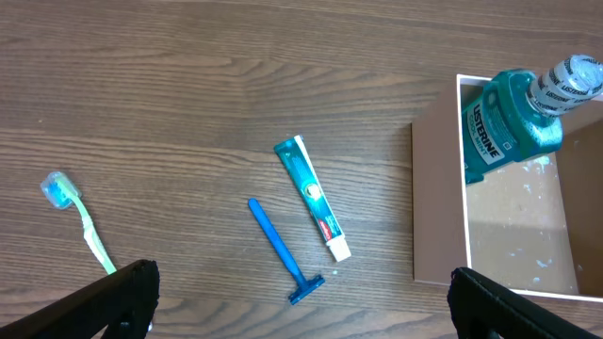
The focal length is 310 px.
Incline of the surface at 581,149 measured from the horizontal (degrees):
87°
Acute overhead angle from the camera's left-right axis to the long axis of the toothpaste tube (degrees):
62°
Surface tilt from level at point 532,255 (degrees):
1°
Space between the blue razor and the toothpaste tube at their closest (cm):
2 cm
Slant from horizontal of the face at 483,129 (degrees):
85°
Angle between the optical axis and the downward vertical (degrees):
17°
